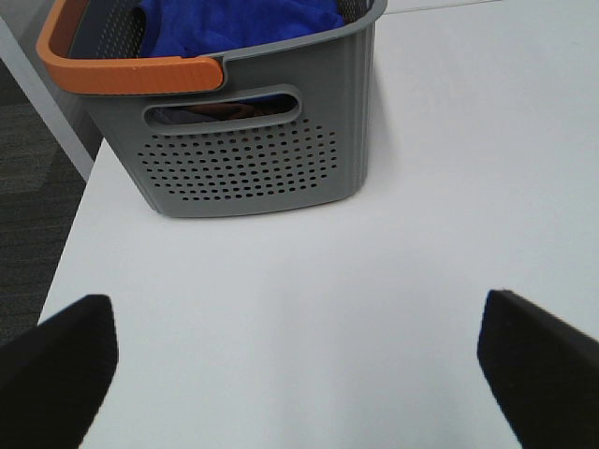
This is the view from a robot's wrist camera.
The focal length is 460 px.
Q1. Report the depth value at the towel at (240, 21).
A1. 55.6 cm.

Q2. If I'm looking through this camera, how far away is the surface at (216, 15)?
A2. 55.3 cm.

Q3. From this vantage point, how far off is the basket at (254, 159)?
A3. 39.9 cm.

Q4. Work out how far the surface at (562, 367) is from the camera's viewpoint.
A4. 8.9 cm.

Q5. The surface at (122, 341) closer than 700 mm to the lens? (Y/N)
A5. Y.

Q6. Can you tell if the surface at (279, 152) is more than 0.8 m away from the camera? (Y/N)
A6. N.

